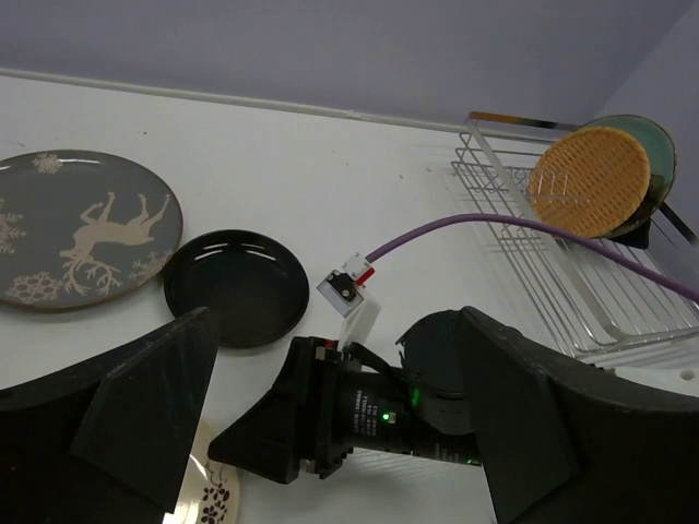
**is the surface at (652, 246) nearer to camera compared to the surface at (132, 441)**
no

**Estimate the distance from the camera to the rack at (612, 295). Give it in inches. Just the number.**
26.3

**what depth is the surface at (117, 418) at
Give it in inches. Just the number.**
3.5

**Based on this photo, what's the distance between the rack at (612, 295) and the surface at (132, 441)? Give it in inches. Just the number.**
28.9

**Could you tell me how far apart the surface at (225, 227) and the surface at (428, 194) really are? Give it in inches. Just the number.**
12.8

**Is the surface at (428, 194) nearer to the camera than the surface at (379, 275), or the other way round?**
surface at (379, 275)

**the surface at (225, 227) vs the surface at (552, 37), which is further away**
surface at (552, 37)

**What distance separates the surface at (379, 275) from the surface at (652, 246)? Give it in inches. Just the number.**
24.5

